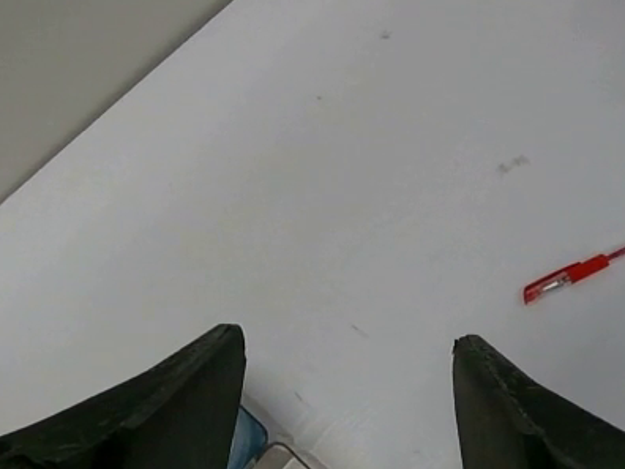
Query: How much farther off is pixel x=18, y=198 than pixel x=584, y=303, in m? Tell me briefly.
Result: Estimated 0.149 metres.
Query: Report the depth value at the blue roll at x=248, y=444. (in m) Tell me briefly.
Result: Somewhere near 0.371 metres.
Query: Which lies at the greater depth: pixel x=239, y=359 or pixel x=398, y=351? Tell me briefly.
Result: Pixel x=398, y=351, it's more distant.
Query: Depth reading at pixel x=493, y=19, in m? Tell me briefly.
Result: Estimated at 0.534 metres.
